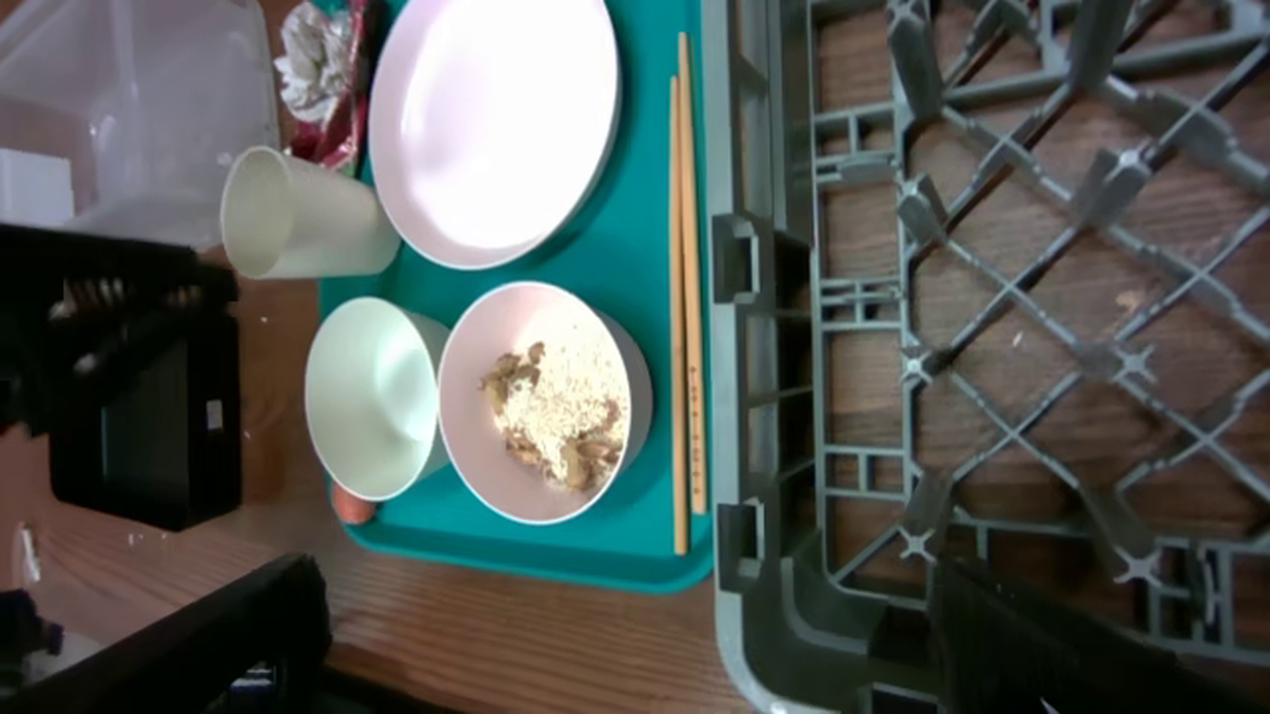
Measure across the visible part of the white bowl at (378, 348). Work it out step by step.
True span ≈ 12.0 cm
Edge pixels: (377, 298), (377, 500)
Span in the image = 500 - 298 = 202 px
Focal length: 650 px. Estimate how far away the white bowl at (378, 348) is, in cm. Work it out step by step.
Distance = focal length × true span / span in the image = 650 × 12.0 / 202 = 38.6 cm
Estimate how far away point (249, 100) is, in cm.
48.8
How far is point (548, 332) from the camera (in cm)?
35.0
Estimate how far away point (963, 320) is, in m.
0.259
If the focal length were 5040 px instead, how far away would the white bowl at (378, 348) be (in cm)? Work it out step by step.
Distance = focal length × true span / span in the image = 5040 × 12.0 / 202 = 299.4 cm
